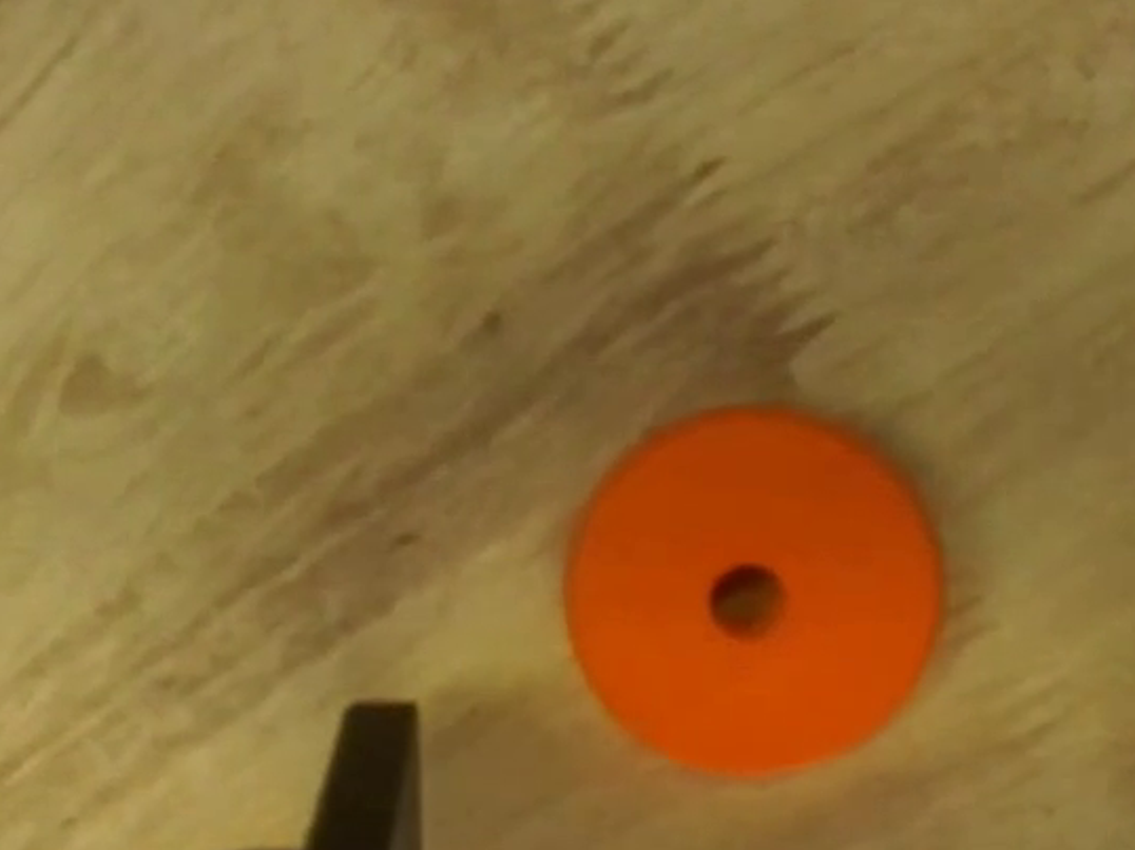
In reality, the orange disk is 0.037 m wide.
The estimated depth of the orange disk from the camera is 0.158 m.
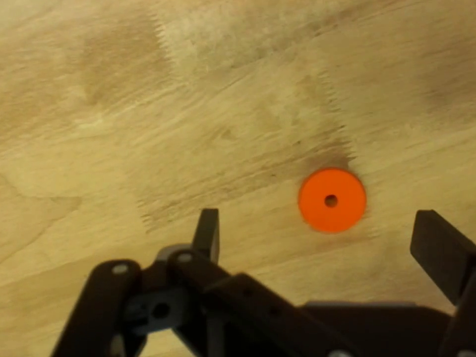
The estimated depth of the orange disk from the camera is 0.210 m.
